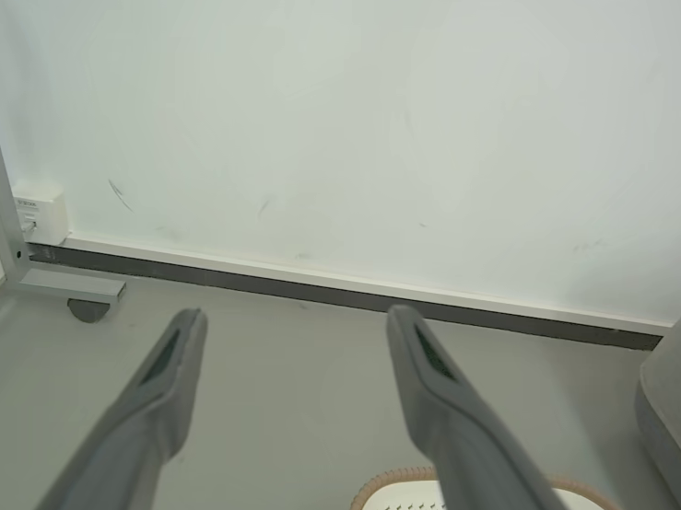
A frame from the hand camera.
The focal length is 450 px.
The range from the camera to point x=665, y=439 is 646 mm.
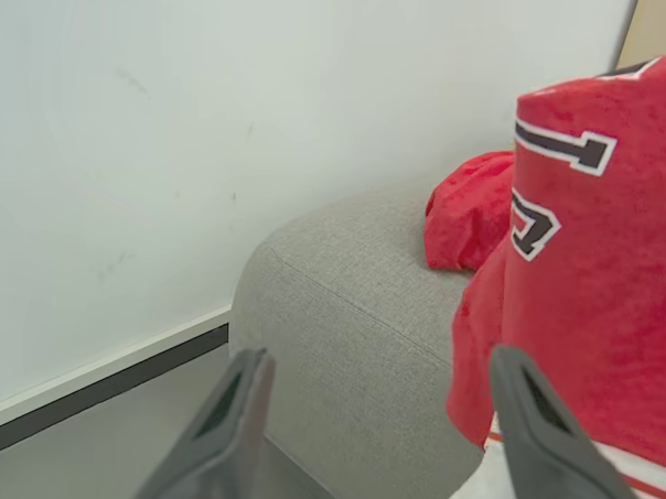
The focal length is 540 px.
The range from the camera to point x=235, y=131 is 795 mm.
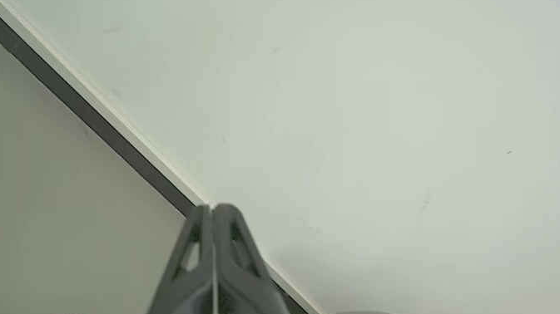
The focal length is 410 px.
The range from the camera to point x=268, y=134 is 794 mm.
